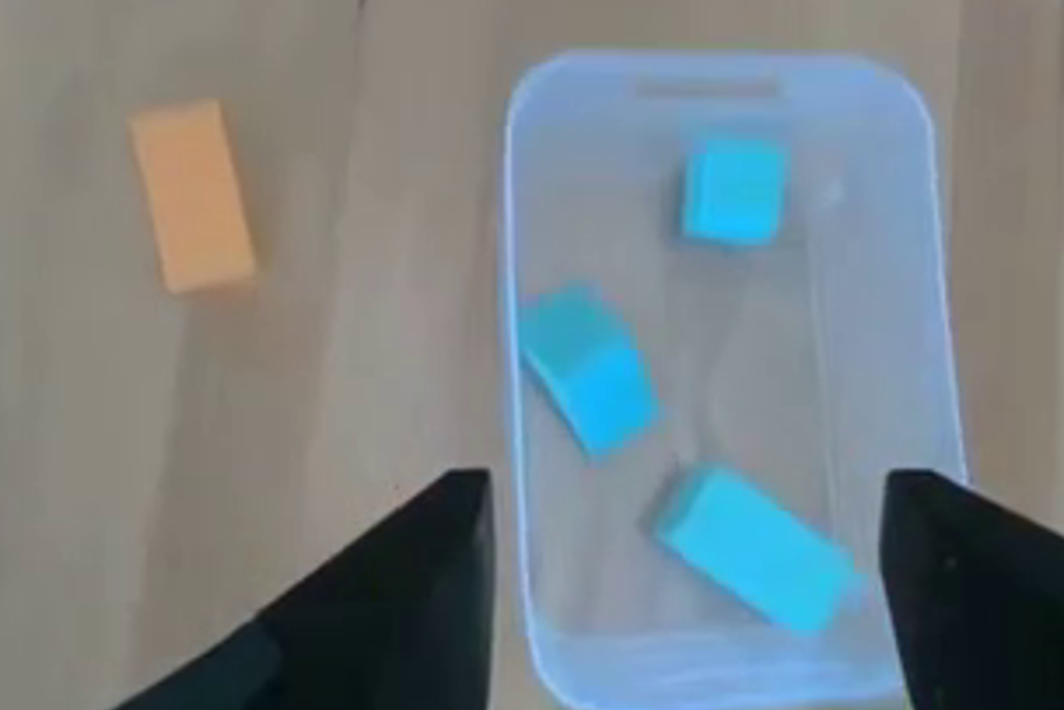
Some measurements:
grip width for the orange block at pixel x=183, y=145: 3.1 centimetres.
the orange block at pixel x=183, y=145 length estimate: 6.3 centimetres.
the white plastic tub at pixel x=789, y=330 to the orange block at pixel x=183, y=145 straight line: 23.2 centimetres.
